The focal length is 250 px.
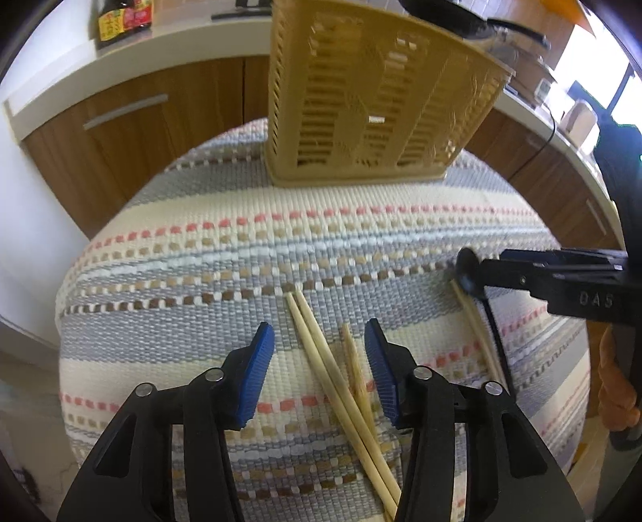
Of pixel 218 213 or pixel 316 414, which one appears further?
pixel 218 213

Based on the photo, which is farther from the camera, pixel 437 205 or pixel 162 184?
pixel 437 205

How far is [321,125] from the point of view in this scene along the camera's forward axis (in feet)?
0.469

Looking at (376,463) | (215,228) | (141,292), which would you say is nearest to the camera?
(376,463)

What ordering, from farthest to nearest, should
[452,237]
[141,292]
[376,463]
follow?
[452,237]
[141,292]
[376,463]

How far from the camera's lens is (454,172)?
242 mm

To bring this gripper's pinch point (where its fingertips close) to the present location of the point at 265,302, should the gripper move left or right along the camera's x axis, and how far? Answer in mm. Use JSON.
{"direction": "left", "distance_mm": 33}

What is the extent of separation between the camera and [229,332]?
0.134 metres

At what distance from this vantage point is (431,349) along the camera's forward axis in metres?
0.148

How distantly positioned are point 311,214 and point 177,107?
0.879 feet

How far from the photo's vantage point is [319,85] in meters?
0.114

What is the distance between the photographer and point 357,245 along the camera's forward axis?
0.571ft

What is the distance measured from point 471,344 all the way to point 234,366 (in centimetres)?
16.2

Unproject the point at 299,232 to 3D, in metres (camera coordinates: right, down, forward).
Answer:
(-0.015, -0.023, 0.171)

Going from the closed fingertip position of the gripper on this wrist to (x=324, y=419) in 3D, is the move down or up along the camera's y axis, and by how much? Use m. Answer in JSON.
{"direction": "down", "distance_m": 0.052}

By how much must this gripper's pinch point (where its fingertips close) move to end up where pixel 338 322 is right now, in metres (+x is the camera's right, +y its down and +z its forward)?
(0.011, -0.001, 0.017)

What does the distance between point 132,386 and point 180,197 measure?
0.472 feet

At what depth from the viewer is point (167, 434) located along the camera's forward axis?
53 millimetres

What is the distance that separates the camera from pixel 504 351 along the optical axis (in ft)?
0.503

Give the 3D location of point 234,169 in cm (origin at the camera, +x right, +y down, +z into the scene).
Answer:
(-7.3, -8.2, 19.0)

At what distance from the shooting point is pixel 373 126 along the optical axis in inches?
5.87

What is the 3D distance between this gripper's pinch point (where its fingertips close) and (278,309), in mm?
30

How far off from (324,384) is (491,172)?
337mm

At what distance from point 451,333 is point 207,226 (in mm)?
191

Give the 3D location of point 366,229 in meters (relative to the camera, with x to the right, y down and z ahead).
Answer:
(0.034, -0.027, 0.182)

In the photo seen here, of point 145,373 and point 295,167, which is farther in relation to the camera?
point 295,167

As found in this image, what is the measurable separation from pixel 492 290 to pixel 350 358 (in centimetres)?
14.3
